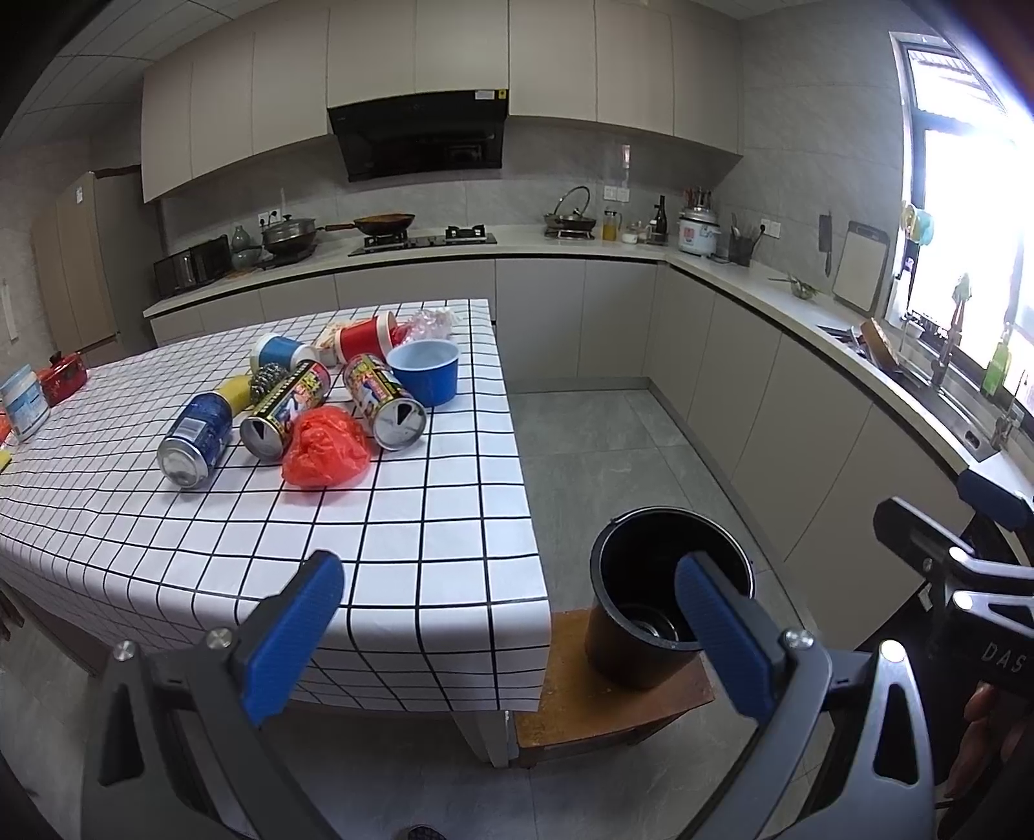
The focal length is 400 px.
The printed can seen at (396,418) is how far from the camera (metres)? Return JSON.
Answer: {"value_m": 0.353}
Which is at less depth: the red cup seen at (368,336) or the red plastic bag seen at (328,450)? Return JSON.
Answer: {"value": "red plastic bag"}
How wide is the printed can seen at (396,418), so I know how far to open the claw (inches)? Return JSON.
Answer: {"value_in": 1.8}
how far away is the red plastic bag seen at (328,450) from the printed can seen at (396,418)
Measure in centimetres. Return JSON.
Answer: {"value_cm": 7.4}
